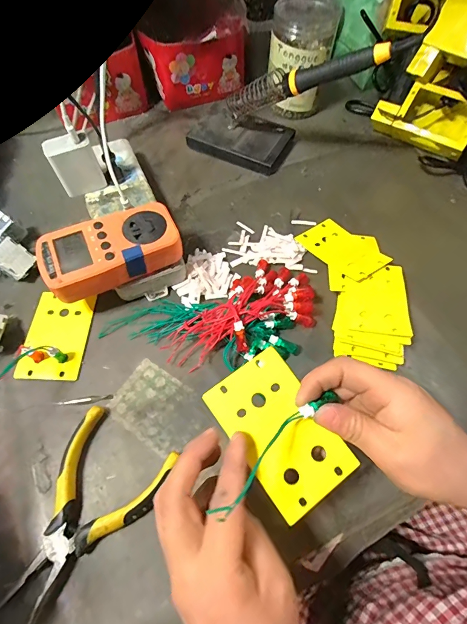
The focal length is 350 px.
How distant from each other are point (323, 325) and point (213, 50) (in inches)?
16.55

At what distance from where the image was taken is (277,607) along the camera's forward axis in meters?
0.181

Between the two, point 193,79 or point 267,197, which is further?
point 193,79

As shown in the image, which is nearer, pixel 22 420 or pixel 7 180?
pixel 22 420

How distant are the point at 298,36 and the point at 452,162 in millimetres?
265

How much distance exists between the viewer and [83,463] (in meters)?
0.295

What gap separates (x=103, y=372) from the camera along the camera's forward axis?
0.338 meters

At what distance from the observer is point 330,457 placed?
231 mm

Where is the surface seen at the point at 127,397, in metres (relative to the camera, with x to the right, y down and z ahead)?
(-0.098, 0.079, 0.326)

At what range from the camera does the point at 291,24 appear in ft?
1.453

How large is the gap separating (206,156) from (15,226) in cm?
26.0

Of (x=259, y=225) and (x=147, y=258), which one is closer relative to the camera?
(x=147, y=258)

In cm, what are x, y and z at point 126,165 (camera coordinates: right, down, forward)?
(-13.3, -18.2, 43.8)

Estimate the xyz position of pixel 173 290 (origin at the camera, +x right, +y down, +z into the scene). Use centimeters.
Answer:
(-6.5, -2.3, 38.0)

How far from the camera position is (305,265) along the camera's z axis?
1.309 feet

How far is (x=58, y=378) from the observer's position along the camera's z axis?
1.089 feet

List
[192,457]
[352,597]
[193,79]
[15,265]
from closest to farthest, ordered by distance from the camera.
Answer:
1. [192,457]
2. [352,597]
3. [15,265]
4. [193,79]

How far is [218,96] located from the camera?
1.782ft

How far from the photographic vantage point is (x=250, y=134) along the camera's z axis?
1.608ft

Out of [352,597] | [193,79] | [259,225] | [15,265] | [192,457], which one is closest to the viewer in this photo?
[192,457]

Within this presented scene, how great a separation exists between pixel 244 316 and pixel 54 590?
0.252 meters

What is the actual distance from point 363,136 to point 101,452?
528mm

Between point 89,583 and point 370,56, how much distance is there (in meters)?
0.512
